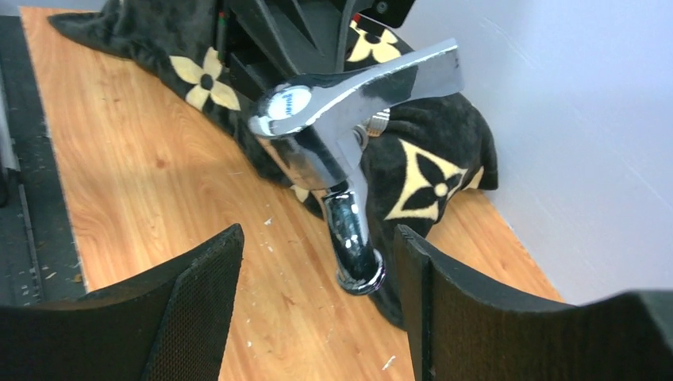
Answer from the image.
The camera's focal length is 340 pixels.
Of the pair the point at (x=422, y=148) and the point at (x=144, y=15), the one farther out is the point at (x=144, y=15).
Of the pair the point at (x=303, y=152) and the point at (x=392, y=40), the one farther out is the point at (x=392, y=40).
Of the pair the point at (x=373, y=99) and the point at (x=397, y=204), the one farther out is the point at (x=397, y=204).
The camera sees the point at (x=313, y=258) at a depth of 49.3 centimetres.
